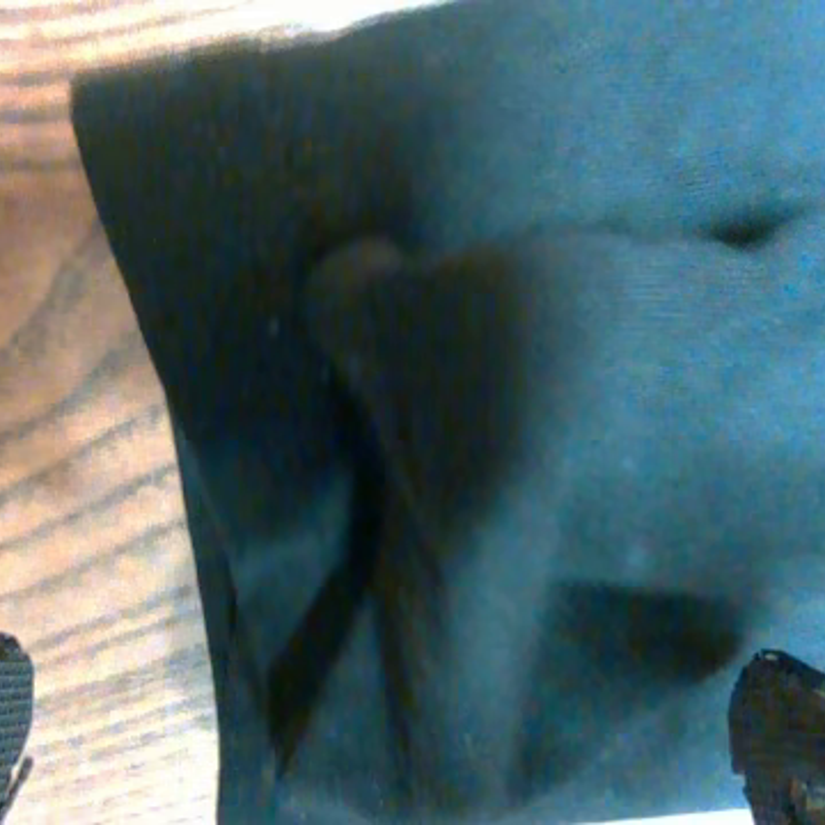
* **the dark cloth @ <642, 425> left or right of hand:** right
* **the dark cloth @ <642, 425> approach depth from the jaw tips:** 1.3 inches
